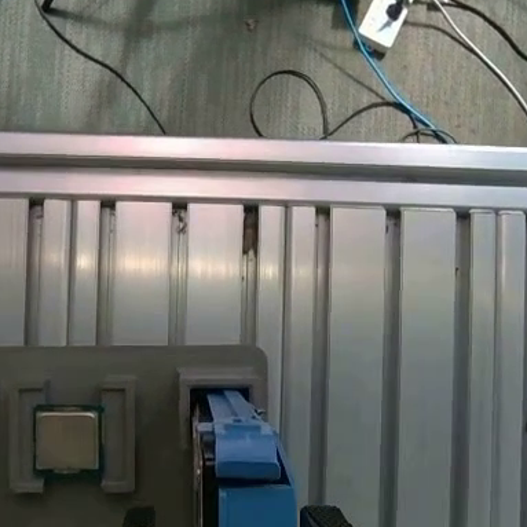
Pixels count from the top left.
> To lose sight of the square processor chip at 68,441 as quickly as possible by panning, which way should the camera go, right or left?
Right.
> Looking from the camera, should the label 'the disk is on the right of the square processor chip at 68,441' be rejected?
No.
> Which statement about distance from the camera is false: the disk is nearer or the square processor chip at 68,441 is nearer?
The square processor chip is nearer.
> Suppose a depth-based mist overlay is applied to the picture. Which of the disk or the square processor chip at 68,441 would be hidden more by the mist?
The square processor chip.
